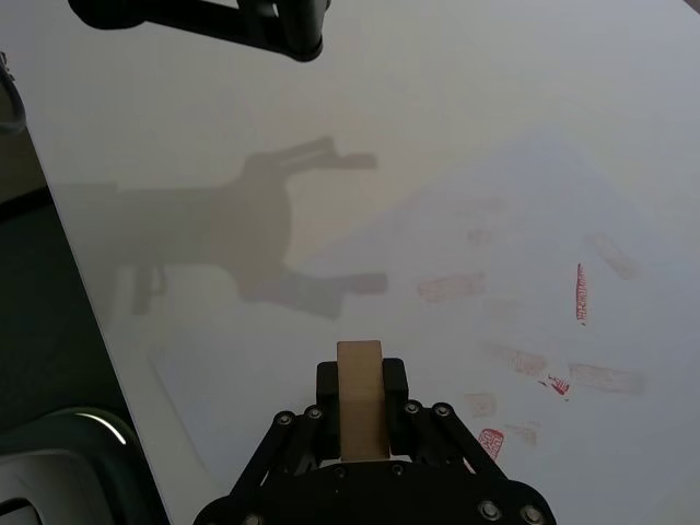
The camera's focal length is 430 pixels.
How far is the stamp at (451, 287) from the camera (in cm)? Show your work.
Actual size ≈ 4.2 cm
Endpoints: (419, 294), (484, 281)
Apparent size = sqrt((484 - 419)^2 + (294 - 281)^2) = 66 px
Distance = focal length * actual size / apparent size = 430 * 4.2 / 66 = 27.4 cm
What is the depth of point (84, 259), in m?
0.264
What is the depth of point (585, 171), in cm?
29.2
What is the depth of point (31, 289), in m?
1.064
